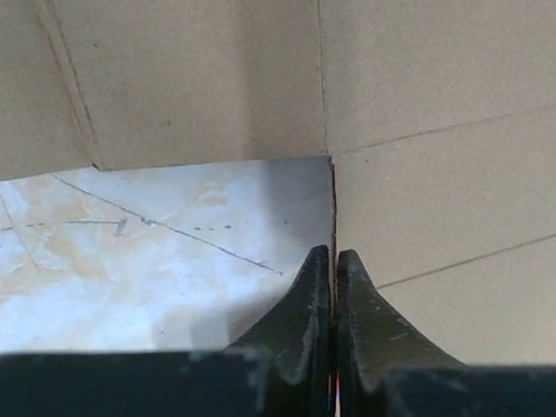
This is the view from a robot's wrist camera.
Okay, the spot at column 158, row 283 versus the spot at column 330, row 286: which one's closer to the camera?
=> spot at column 330, row 286
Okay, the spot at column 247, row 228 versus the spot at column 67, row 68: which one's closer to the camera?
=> spot at column 67, row 68
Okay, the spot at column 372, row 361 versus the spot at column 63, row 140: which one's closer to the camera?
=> spot at column 372, row 361
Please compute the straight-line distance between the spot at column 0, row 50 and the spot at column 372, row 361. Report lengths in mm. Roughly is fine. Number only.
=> 109
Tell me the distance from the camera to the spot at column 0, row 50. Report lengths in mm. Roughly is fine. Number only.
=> 123
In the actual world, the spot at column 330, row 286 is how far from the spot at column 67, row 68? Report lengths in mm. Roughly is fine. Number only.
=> 82
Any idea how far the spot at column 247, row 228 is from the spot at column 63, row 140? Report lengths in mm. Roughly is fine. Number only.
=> 60
